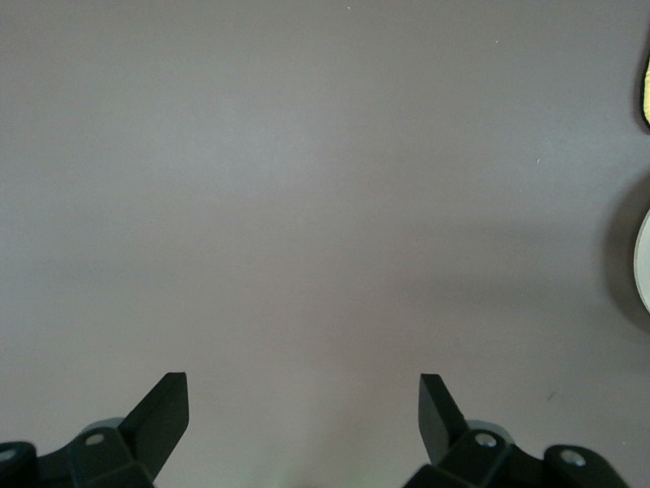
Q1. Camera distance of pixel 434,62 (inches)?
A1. Pixel 434,62 sits about 22.6 inches away.

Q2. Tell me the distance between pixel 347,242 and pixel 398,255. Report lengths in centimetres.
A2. approx 8.3 centimetres

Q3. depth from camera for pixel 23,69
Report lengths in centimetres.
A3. Roughly 64.4 centimetres.

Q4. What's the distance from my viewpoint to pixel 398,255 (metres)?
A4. Somewhere near 0.623 metres.

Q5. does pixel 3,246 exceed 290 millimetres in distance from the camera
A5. yes

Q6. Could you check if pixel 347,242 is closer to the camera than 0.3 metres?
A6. no

